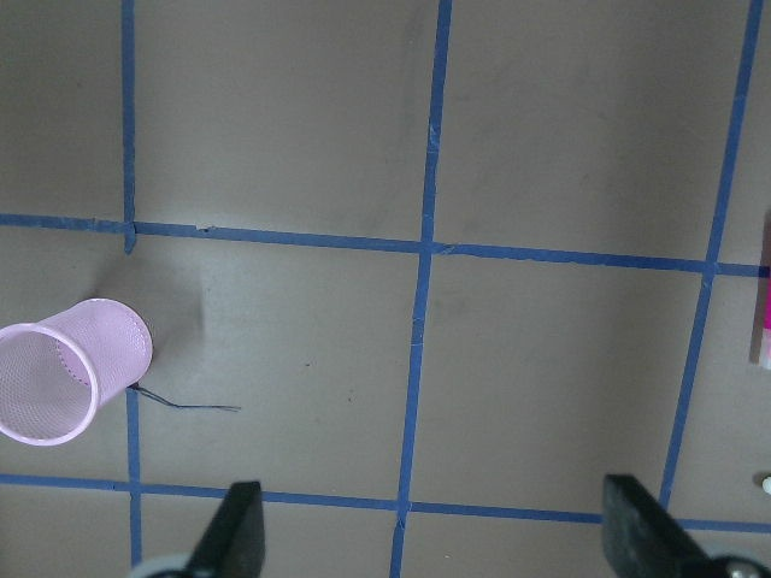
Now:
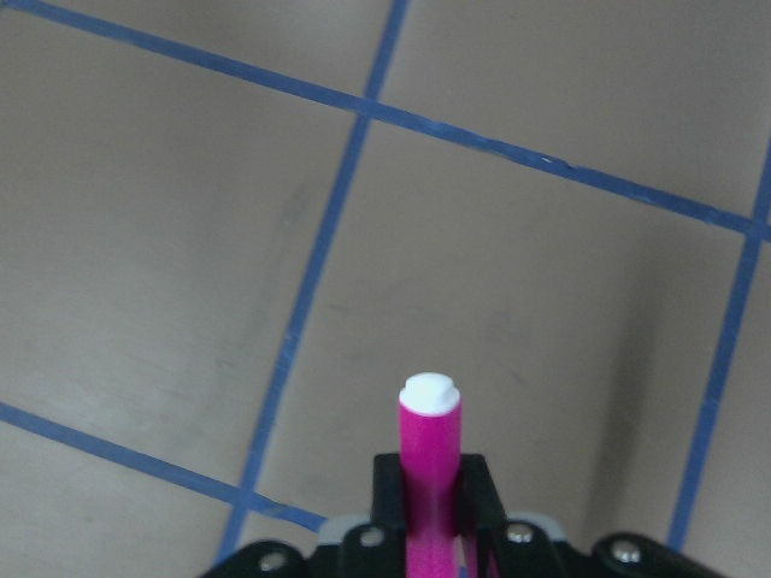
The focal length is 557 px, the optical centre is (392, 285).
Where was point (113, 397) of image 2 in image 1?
[318, 202]
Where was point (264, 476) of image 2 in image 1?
[437, 230]
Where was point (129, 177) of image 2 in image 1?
[281, 34]
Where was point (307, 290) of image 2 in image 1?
[437, 91]
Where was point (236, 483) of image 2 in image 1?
[419, 239]
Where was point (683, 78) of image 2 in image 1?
out of view
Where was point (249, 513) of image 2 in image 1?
[432, 256]
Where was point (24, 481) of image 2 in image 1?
[274, 273]
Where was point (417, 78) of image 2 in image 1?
out of view
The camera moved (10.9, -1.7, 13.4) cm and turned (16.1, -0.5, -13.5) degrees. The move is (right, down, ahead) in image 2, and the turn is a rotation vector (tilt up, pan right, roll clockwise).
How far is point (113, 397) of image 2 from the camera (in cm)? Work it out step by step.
Same point in image 1: (318, 202)
Lens distortion: small
With the camera's turn undone = (318, 202) rotated by (-16.1, 0.5, 13.5) degrees = (326, 344)
Parallax in x = 326 - 113 = 213 px
Pixels from centre = 326 - 392 = -66 px
Depth = (focal length * move right - pixels from centre * move ahead) / parallax = (557 * 10.9 - (-66) * 13.4) / 213 = (6071.3 - (-884.4)) / 213 = 6955.7 / 213 = 32.7 cm
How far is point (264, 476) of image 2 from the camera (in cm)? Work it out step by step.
Same point in image 1: (437, 230)
Lens distortion: small
With the camera's turn undone = (437, 230) rotated by (-16.1, 0.5, 13.5) degrees = (436, 399)
Parallax in x = 436 - 264 = 172 px
Pixels from centre = 436 - 392 = 44 px
Depth = (focal length * move right - pixels from centre * move ahead) / parallax = (557 * 10.9 - 44 * 13.4) / 172 = (6071.3 - 589.6) / 172 = 5481.7 / 172 = 31.9 cm
